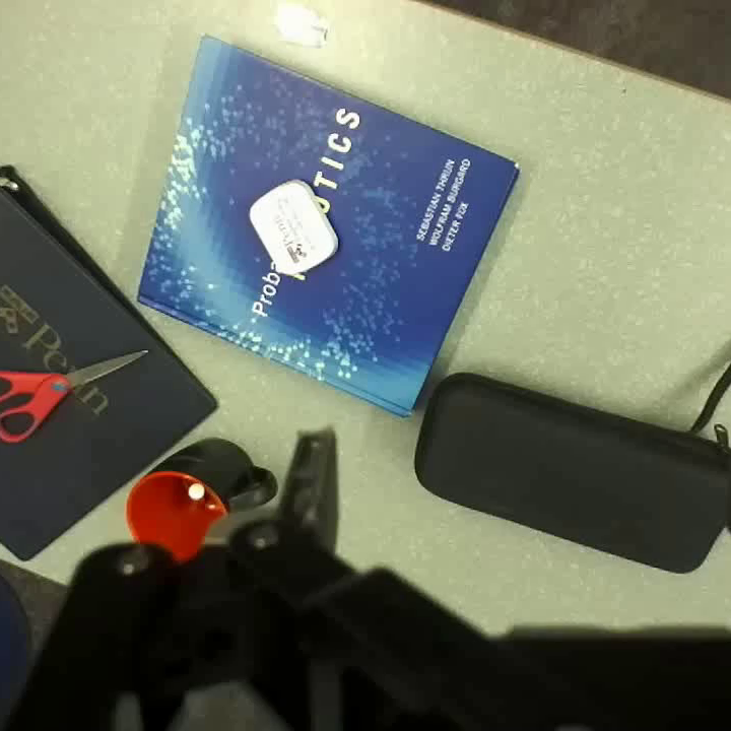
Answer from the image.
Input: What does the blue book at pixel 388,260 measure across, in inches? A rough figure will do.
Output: The estimated width of the blue book at pixel 388,260 is 9 in.
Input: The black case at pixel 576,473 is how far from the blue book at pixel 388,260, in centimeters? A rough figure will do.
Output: The distance separating the blue book at pixel 388,260 and the black case at pixel 576,473 is roughly 21 cm.
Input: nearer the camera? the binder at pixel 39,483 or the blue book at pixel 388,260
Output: The binder at pixel 39,483 and the blue book at pixel 388,260 differ in depth, and the closer of them is the blue book.
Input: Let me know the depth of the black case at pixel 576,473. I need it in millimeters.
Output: Seen from the camera, the black case at pixel 576,473 lies at a depth of 549 mm.
